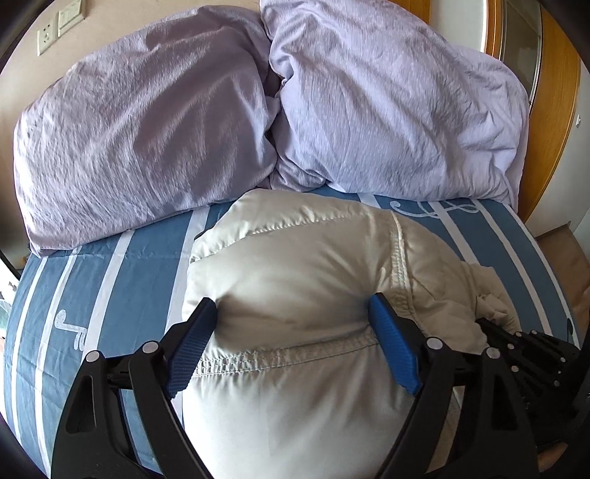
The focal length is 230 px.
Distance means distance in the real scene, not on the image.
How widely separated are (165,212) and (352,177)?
11.07 inches

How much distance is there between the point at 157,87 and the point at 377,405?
366 mm

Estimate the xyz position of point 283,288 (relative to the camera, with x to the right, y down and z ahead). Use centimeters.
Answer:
(-0.6, 2.6, 11.7)

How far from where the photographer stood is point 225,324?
0.116m

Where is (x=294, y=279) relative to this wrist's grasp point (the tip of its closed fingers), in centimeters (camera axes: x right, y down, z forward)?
(0.0, -1.3, -1.2)

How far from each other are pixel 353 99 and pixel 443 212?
0.791 ft

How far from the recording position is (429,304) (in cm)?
11.7

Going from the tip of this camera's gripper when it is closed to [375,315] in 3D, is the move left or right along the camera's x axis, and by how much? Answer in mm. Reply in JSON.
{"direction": "right", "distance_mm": 41}

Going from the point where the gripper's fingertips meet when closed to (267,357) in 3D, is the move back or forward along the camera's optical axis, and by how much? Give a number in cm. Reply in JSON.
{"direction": "back", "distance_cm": 2.6}

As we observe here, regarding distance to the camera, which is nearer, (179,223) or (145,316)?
(145,316)

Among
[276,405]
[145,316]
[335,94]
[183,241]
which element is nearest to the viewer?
[276,405]

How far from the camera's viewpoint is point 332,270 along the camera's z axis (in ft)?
0.401

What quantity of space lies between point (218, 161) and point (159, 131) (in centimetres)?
9.4

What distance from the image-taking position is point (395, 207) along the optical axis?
0.332m

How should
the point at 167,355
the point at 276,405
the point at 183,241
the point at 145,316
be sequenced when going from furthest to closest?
the point at 183,241 → the point at 145,316 → the point at 276,405 → the point at 167,355

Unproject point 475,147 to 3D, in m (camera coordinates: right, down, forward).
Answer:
(0.327, -0.167, 0.288)

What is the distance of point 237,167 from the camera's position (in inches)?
11.72

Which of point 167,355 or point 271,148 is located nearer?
point 167,355

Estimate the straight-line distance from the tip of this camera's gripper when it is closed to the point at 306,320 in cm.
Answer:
2.2

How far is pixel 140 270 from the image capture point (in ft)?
0.825

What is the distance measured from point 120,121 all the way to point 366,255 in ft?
1.052

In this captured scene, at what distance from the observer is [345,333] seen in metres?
0.112

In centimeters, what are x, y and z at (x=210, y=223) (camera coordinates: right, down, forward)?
(-12.0, -2.2, 30.8)

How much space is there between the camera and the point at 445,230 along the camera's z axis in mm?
302

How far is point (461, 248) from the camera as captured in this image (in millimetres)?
277

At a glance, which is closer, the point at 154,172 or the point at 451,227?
the point at 154,172

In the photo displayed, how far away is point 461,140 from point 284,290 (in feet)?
1.283
